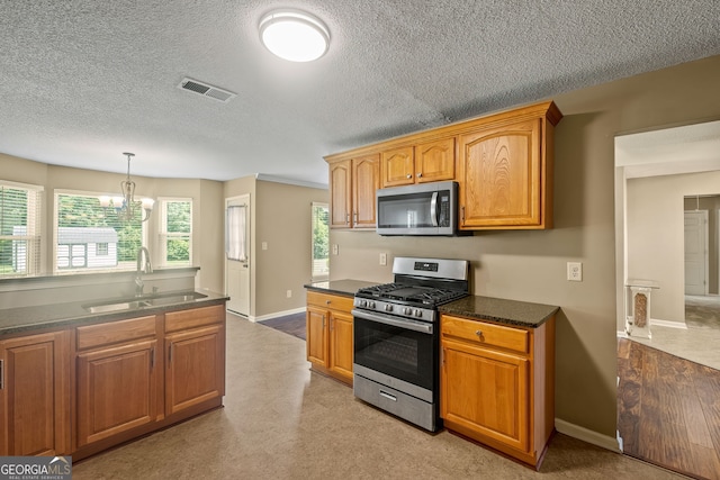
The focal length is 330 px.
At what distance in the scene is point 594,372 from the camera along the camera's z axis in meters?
2.28

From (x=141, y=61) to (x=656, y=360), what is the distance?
5.36 meters

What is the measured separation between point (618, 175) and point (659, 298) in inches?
80.6

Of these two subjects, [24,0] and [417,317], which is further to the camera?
[417,317]

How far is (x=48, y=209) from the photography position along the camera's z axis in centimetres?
470

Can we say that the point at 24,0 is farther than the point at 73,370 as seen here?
No

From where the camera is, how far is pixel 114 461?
6.68ft

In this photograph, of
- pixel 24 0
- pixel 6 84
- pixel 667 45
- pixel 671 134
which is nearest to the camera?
pixel 24 0

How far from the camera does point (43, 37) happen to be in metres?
1.72

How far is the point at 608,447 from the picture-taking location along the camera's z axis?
2.19 m

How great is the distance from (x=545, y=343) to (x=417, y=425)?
41.5 inches

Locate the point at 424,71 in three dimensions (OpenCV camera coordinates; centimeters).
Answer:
(40, -105, 209)

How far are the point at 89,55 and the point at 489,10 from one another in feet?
7.10

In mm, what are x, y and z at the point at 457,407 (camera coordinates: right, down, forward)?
(656, 1130, 2254)

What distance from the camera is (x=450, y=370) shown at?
2273 mm

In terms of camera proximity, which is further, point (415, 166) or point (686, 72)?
point (415, 166)

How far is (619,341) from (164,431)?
16.8 feet

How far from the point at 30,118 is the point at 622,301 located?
6822 millimetres

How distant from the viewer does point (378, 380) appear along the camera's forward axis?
8.63ft

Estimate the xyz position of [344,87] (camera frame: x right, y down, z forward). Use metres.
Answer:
(-0.10, -1.06, 2.31)

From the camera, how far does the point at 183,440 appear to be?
2.26 meters

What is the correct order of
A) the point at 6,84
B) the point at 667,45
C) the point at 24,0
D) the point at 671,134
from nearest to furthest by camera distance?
the point at 24,0
the point at 667,45
the point at 6,84
the point at 671,134

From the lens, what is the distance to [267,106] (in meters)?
2.66
